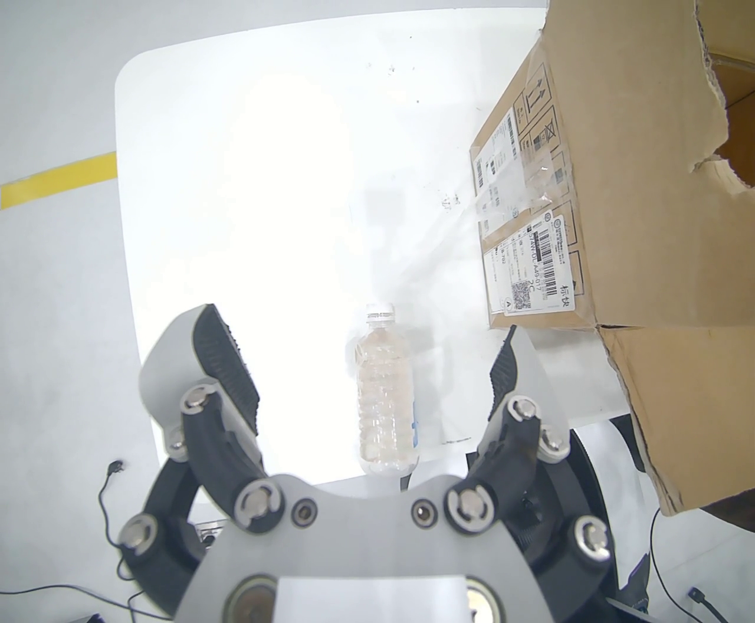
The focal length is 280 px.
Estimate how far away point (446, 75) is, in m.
0.359
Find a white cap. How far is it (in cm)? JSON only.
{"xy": [378, 312], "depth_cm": 28.5}
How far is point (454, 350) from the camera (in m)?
0.352
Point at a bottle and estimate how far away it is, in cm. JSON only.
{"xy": [389, 451], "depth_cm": 27.8}
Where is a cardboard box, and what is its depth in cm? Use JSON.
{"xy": [617, 200], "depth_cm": 15.3}
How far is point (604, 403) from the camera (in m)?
0.358
